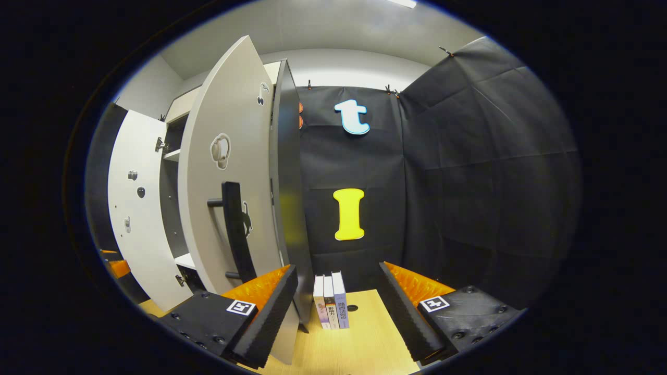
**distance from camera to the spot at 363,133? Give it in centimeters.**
~85.6 cm

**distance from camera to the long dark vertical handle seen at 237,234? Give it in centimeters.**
~14.4 cm

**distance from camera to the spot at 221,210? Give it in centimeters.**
~16.1 cm

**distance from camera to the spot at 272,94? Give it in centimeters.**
~35.7 cm

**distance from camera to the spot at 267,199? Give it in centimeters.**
~33.0 cm

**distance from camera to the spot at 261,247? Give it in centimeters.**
~26.4 cm

